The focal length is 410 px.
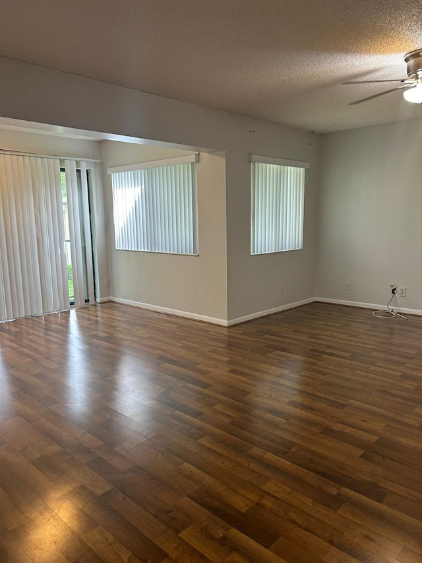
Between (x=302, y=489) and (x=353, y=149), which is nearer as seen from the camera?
(x=302, y=489)

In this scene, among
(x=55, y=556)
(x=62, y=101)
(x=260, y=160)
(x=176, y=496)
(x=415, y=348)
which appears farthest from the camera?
(x=260, y=160)

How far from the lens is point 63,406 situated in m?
3.07

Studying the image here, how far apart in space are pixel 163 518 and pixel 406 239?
16.2 feet

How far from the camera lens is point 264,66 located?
3.27 m

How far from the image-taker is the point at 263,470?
227cm

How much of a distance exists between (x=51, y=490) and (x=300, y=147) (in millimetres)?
5255

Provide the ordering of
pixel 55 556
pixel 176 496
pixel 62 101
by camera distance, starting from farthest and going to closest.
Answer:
pixel 62 101
pixel 176 496
pixel 55 556

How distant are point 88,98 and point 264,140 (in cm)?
247

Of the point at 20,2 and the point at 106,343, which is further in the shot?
the point at 106,343

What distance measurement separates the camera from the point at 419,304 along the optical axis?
5535 millimetres

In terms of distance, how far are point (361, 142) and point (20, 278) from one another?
16.7 feet

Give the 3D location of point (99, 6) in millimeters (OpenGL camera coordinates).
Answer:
(-627, 1553, -2324)

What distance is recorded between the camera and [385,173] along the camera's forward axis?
5641 millimetres

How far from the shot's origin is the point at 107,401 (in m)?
3.13

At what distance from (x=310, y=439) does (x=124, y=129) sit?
10.1 ft

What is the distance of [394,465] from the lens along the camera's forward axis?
229 cm

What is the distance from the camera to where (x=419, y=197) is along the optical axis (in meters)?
5.39

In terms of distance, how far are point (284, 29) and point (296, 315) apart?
378 cm

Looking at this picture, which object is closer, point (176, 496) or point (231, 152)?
point (176, 496)

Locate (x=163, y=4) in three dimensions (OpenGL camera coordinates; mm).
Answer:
(-263, 1540, -2295)

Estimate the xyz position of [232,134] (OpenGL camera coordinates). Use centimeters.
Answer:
(25, 175, -489)

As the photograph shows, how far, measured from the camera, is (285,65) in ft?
10.7
